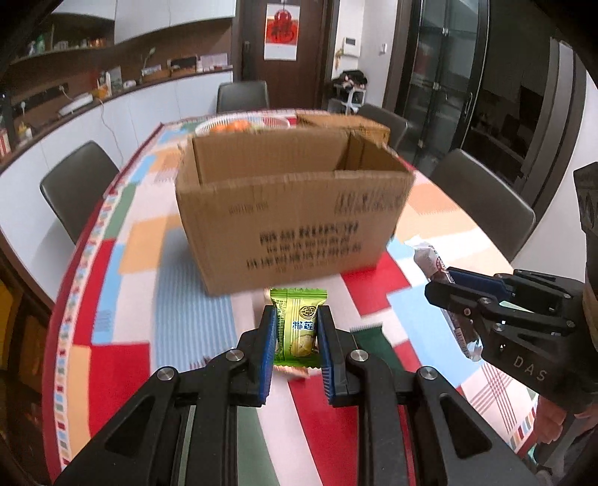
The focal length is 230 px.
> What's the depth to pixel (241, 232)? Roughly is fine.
The camera sees pixel (241, 232) at a depth of 8 inches.
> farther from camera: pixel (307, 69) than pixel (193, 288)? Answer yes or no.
Yes.
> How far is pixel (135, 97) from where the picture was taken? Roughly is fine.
Pixel (135, 97) sits 47 inches from the camera.
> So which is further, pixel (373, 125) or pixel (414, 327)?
Comparing pixel (414, 327) and pixel (373, 125), the more distant object is pixel (373, 125).
